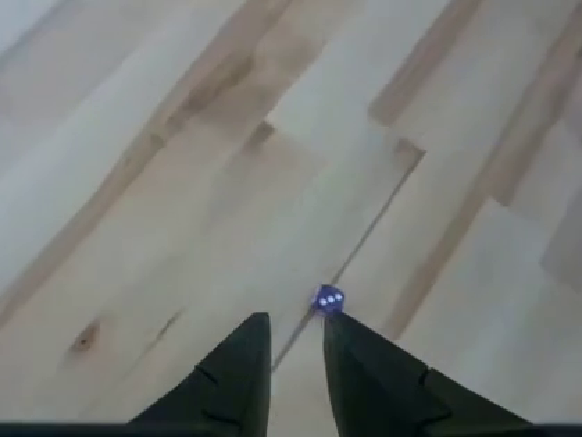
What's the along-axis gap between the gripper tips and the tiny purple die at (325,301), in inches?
Close to 4.6 inches.
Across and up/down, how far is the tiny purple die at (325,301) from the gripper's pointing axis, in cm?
You'd move 2.4 centimeters right and 5.1 centimeters down.
